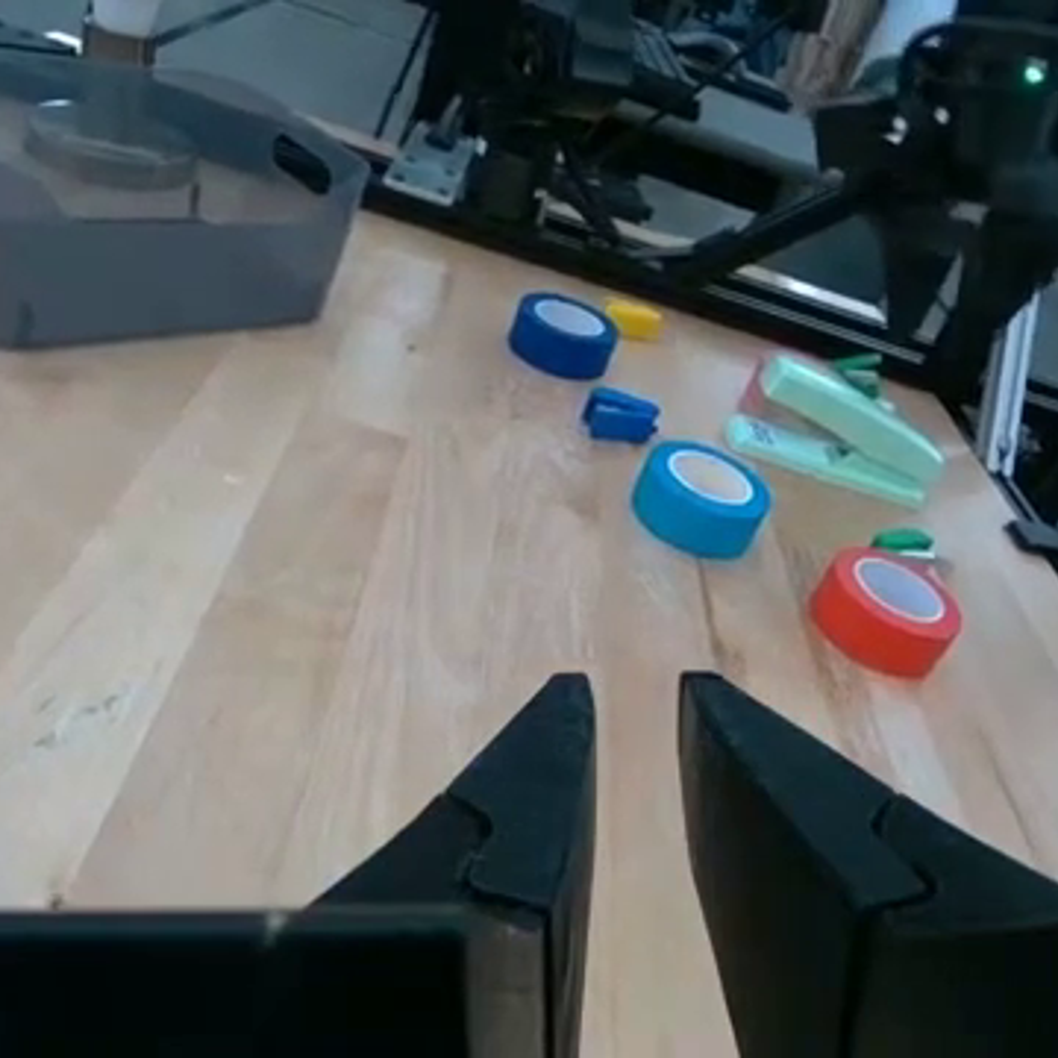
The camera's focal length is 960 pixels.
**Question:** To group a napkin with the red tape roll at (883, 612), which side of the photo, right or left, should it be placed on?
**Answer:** Right.

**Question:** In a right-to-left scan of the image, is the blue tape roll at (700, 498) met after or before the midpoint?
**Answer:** Before.

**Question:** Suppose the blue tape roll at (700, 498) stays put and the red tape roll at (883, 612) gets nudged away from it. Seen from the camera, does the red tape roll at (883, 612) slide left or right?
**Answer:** Right.

